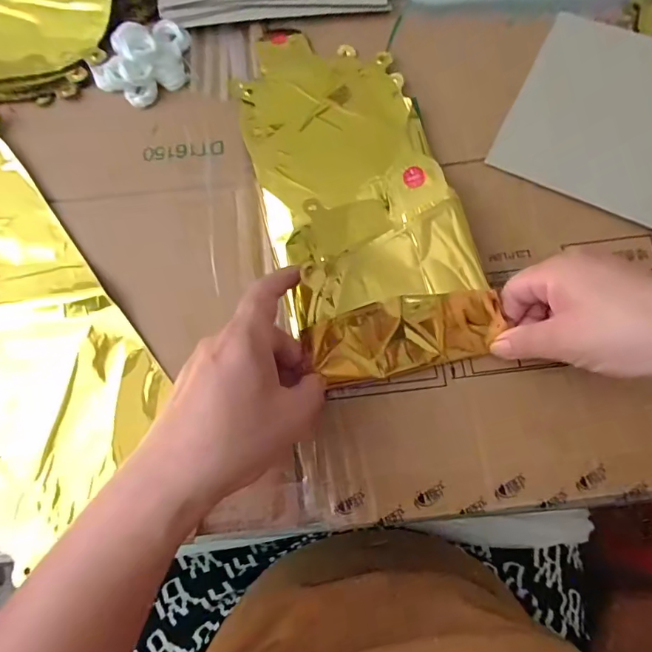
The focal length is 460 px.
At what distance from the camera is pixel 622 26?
388 mm

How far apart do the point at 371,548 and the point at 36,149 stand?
41.9 centimetres

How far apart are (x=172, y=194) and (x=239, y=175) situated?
0.174 feet

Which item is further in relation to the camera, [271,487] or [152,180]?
[152,180]

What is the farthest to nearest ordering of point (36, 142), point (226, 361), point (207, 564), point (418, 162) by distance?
point (207, 564), point (36, 142), point (418, 162), point (226, 361)

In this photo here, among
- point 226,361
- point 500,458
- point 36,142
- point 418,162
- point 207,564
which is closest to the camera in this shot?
point 226,361

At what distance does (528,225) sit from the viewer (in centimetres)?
33.9

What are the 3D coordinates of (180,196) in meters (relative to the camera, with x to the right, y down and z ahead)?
(-0.112, -0.100, 0.356)

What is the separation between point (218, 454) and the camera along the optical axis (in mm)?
222

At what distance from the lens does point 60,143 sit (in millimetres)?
375

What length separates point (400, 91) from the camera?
368 millimetres

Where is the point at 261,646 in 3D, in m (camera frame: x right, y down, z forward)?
(-0.045, 0.224, 0.324)

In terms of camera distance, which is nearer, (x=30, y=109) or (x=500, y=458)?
(x=500, y=458)

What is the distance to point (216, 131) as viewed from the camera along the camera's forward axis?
371 mm

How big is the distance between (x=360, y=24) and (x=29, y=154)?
29.4 centimetres

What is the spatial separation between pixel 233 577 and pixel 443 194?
39.8 cm

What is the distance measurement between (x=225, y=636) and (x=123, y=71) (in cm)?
46.1

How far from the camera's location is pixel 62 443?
313 mm

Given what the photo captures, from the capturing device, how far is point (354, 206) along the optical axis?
1.100 feet

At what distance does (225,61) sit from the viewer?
389 mm

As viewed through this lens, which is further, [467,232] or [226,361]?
[467,232]

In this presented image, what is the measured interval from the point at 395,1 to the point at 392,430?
35.7 cm

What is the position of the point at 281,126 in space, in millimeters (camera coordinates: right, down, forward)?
(-35, -157, 365)
